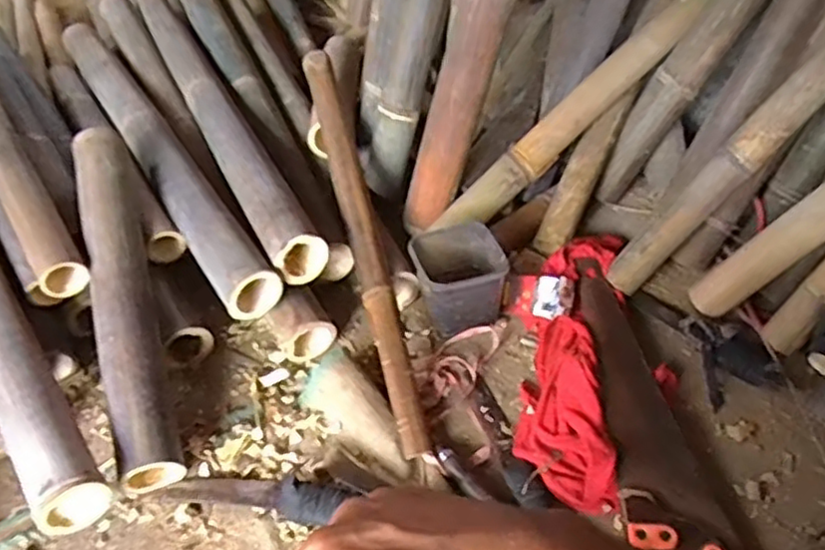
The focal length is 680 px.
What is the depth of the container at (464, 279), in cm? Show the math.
Edges: (449, 226), (480, 326)
Actual size ≈ 14.7 cm
Size in the image = √((480 − 449)² + (326 − 226)²) = 105 px
Depth = focal length × actual size ÷ size in the image = 680 × 14.7 ÷ 105 = 95.2 cm
